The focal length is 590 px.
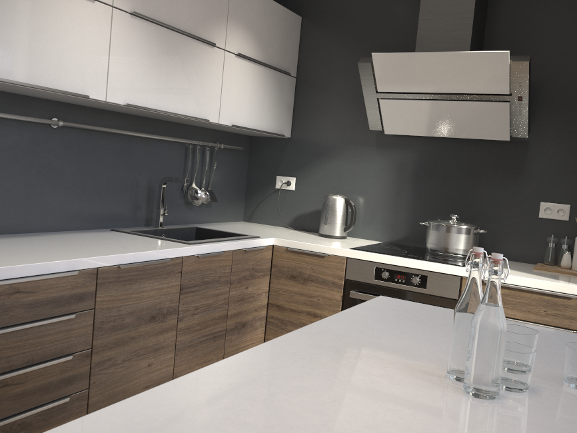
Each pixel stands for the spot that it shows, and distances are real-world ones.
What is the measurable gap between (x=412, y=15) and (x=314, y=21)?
649mm

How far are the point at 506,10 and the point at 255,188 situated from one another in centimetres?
190

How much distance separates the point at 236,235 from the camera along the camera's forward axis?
331cm

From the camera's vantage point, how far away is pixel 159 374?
2.59 metres

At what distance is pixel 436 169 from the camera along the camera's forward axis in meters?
3.48

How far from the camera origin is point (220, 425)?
0.88 metres

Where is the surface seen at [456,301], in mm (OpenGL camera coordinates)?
(808, -408, -2854)

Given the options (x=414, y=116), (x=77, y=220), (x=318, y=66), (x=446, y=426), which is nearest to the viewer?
(x=446, y=426)

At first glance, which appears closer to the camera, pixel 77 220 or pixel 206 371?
pixel 206 371

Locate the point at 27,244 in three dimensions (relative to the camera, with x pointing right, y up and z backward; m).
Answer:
(-1.02, -0.11, -2.30)

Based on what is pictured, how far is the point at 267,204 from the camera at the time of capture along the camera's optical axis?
404cm

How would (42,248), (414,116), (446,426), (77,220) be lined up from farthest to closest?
(414,116) → (77,220) → (42,248) → (446,426)

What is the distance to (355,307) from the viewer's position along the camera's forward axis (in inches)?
69.1

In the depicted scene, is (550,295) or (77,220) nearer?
(550,295)

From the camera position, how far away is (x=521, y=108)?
3.06m

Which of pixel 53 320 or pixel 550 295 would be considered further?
pixel 550 295

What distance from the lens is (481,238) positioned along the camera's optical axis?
337 centimetres

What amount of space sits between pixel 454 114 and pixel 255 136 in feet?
4.61

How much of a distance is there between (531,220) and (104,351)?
231 centimetres

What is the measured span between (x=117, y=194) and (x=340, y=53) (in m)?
1.68

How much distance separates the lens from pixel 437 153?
11.4 ft

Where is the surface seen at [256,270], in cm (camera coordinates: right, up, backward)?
(-17, -29, -321)

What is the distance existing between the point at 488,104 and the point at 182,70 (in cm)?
160
